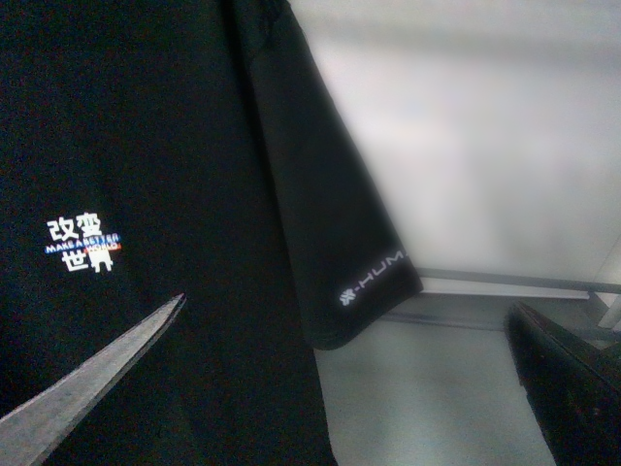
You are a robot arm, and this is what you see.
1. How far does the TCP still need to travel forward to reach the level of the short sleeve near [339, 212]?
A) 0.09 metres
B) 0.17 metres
B
